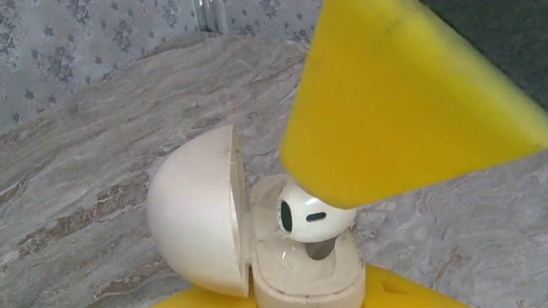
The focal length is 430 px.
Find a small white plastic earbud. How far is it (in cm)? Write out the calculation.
Position in the image: (309, 221)
Opposite edges: (278, 203), (342, 232)
Span in the image = sqrt((342 - 278)^2 + (232 - 203)^2) = 70 px
Actual span: about 1.2 cm
Depth = focal length * actual span / span in the image = 430 * 1.2 / 70 = 7.4 cm
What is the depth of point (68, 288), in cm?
30.1
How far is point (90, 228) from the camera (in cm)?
35.2
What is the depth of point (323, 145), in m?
0.065
